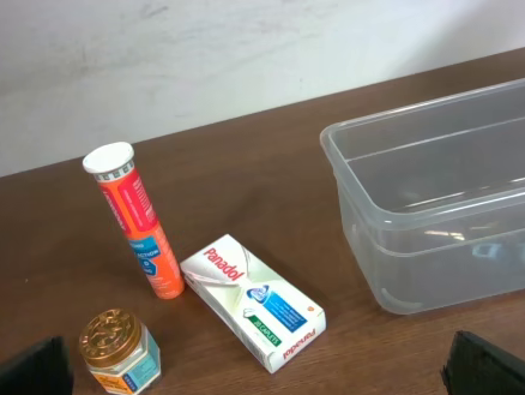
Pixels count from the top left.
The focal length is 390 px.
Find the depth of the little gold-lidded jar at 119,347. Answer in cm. The camera sees the little gold-lidded jar at 119,347 at a depth of 24.3 cm.
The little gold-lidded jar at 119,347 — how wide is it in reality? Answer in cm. To fit around the little gold-lidded jar at 119,347, the fingers should spread 5.8 cm.
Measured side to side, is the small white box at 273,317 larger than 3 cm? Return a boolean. true
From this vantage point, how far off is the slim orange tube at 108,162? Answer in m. From where the picture was taken, the slim orange tube at 108,162 is about 0.255 m away.
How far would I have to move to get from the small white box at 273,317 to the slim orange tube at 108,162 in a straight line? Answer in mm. From the small white box at 273,317 to the slim orange tube at 108,162 it is 151 mm.
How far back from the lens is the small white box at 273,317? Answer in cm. The small white box at 273,317 is at a depth of 26.7 cm.
